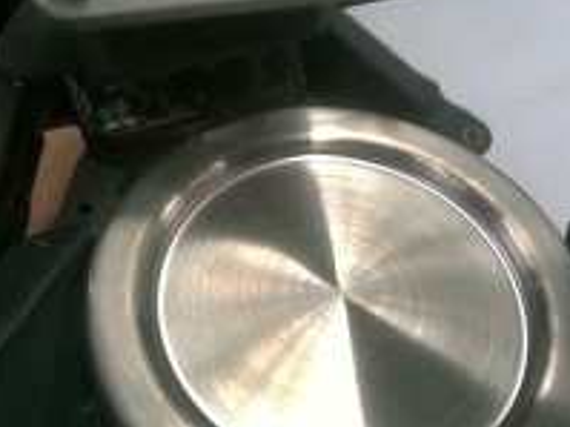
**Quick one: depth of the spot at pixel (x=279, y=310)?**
About 7.6 cm

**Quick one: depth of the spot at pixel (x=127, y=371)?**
About 7.1 cm

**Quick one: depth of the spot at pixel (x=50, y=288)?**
About 7.4 cm

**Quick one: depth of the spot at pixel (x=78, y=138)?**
About 14.5 cm

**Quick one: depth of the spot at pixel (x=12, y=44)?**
About 12.8 cm

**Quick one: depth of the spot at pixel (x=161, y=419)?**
About 6.8 cm

